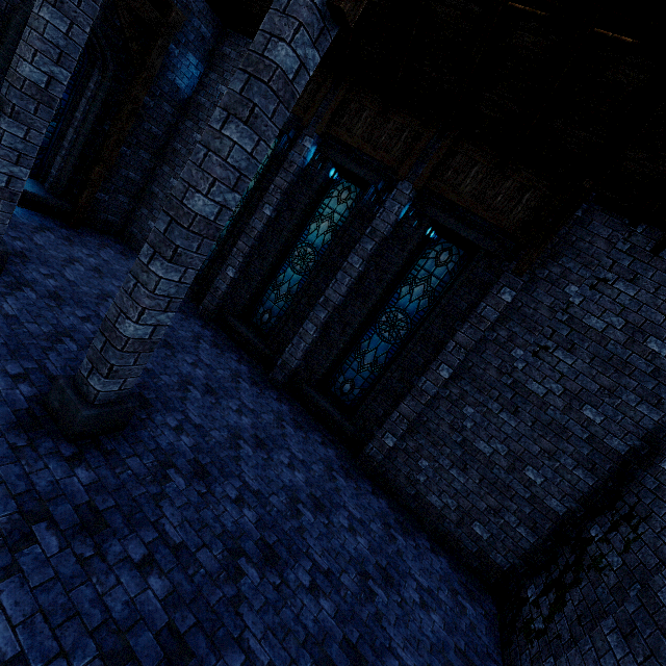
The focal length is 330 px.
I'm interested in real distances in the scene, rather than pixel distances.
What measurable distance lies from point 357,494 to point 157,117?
452 inches

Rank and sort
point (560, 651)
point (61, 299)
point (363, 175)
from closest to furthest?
point (560, 651) → point (61, 299) → point (363, 175)

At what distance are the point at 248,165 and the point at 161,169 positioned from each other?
28.7 feet

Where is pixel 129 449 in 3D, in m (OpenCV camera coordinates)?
(-2.72, 1.55, 4.46)

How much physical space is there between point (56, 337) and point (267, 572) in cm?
486

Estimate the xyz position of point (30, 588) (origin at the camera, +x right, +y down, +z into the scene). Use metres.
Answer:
(-2.52, 2.13, 2.77)

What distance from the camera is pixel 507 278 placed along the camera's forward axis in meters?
6.58

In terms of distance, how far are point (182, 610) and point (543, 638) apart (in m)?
5.15

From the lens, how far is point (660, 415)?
18.7 ft

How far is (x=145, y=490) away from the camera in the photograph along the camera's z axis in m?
4.09

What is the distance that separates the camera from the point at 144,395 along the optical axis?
17.9ft

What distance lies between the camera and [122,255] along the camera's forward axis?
9.90m

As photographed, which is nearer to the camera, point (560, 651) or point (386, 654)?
point (386, 654)

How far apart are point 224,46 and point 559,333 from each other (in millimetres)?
11600

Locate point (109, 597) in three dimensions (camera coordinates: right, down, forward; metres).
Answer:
(-2.03, 2.41, 3.03)

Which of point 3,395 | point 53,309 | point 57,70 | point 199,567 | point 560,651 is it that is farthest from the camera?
point 53,309

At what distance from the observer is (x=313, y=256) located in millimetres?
8789

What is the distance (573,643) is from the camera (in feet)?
14.4

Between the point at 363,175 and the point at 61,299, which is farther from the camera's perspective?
the point at 363,175

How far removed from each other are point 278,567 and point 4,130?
7.34m

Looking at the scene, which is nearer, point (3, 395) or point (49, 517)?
point (49, 517)

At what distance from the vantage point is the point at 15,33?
6648mm

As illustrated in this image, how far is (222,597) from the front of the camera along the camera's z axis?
141 inches
